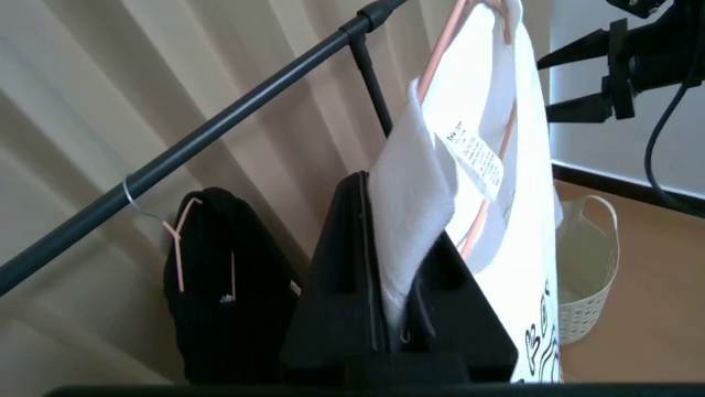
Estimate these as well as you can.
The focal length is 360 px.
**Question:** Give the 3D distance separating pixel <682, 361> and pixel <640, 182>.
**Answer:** roughly 51.3 centimetres

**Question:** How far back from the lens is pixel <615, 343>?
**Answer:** About 108.8 centimetres.

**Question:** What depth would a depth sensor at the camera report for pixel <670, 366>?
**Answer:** The camera is 99.9 centimetres from pixel <670, 366>.

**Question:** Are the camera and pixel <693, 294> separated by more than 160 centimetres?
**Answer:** No

